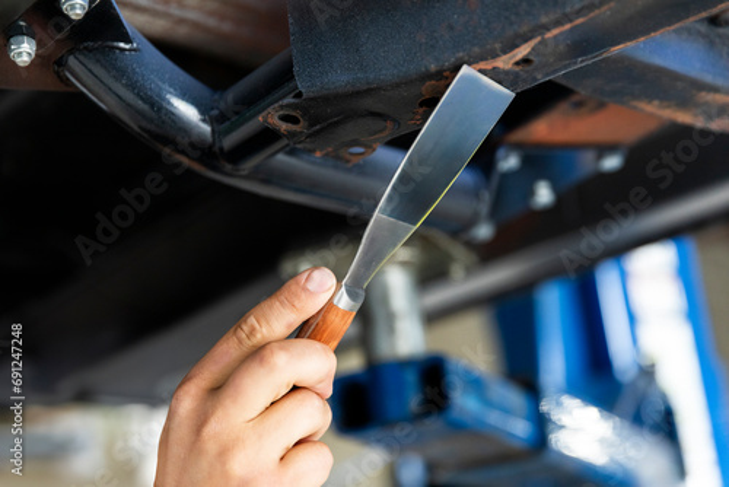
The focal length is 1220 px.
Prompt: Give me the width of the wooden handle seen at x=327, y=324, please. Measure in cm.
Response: 1.9cm

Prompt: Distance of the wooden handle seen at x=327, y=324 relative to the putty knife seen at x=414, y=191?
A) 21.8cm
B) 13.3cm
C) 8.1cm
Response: C

